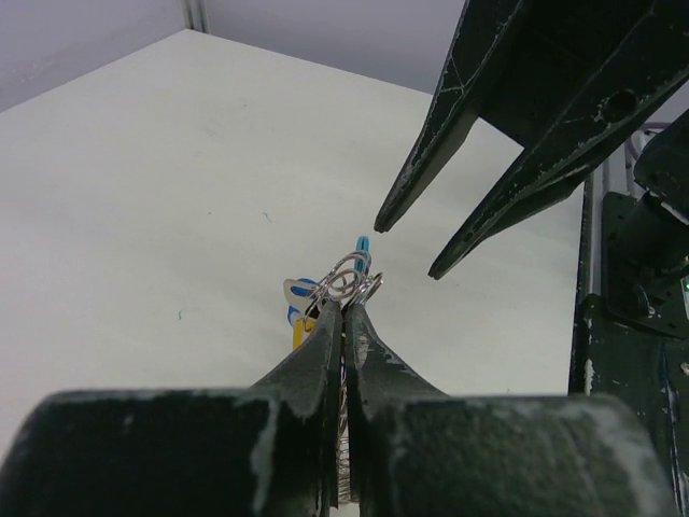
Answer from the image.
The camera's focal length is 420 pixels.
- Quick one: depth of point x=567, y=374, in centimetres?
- It's 34 cm away.
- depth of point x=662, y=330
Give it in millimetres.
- Maybe 361 mm.
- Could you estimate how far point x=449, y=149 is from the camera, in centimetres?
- I'd say 16 cm.
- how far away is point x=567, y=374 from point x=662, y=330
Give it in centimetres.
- Looks like 10 cm.
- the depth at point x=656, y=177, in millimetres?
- The camera is 354 mm from point x=656, y=177.
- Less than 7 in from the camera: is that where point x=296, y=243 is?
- nope
